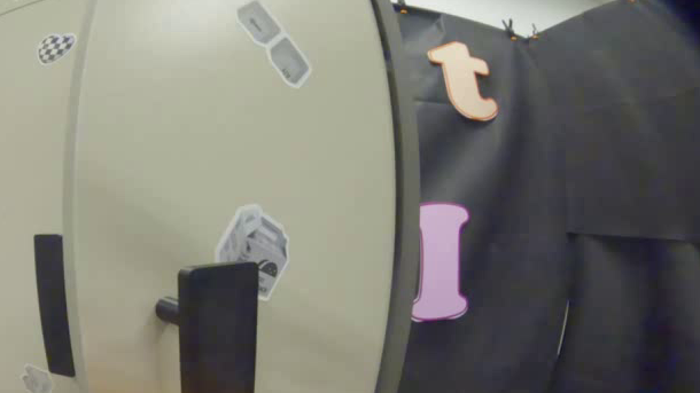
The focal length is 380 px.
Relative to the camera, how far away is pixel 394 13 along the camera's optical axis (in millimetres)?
336

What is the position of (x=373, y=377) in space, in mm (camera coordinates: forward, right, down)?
(292, 31, 176)

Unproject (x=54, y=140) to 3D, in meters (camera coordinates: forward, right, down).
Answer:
(0.260, -0.262, -0.077)

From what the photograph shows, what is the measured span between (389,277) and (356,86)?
0.176m

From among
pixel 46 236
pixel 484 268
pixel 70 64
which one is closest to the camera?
pixel 46 236

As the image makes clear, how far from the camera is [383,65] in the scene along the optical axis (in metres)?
0.319

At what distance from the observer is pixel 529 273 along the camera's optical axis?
940 millimetres

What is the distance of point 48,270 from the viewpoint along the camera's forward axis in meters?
0.218

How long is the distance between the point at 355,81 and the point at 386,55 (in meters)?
0.063

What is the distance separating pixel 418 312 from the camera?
854mm

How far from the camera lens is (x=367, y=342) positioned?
285mm

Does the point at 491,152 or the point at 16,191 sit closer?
the point at 16,191

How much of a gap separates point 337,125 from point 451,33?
38.42 inches

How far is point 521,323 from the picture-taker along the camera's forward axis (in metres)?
0.923

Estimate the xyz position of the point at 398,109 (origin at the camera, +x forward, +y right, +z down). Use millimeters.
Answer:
(313, 46, -85)

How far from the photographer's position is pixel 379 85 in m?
0.309

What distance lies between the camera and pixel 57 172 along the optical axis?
0.847 ft

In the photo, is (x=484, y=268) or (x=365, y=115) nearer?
(x=365, y=115)

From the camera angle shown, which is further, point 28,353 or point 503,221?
point 503,221

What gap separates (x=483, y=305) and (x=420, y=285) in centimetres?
21.0

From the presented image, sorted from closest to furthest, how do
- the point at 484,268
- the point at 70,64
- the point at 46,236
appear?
the point at 46,236 → the point at 70,64 → the point at 484,268

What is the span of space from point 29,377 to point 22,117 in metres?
0.322

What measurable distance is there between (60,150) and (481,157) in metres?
0.929
